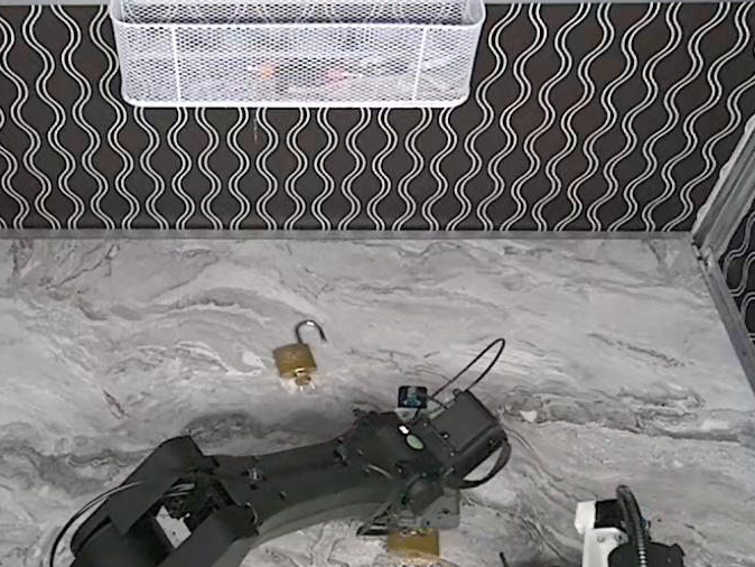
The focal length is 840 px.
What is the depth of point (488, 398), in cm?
105.9
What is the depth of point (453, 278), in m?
1.184
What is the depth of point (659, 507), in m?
0.961
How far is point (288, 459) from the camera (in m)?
0.618
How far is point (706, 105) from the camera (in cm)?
109.9
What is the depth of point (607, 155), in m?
1.171
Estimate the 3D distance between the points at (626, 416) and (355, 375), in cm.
33.8
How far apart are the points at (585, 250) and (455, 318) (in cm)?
24.3
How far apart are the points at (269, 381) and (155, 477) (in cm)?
51.5
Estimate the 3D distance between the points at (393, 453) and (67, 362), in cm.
55.0
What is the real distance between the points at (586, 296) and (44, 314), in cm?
75.0
